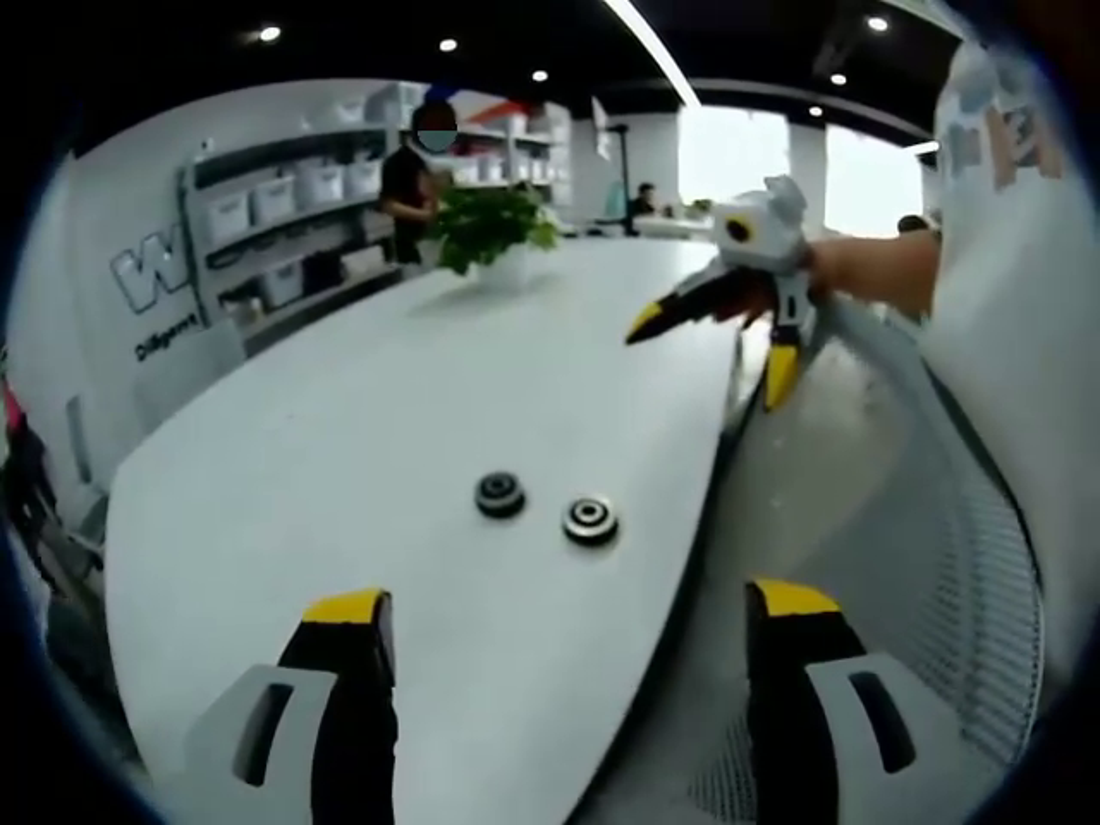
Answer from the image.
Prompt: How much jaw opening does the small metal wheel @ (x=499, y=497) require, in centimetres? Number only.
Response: 4.3

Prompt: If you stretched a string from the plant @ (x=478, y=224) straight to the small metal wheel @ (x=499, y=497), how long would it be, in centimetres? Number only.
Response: 74.0

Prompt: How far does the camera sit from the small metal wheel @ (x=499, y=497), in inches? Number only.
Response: 11.7

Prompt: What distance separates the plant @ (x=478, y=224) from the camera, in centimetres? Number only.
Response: 77.6

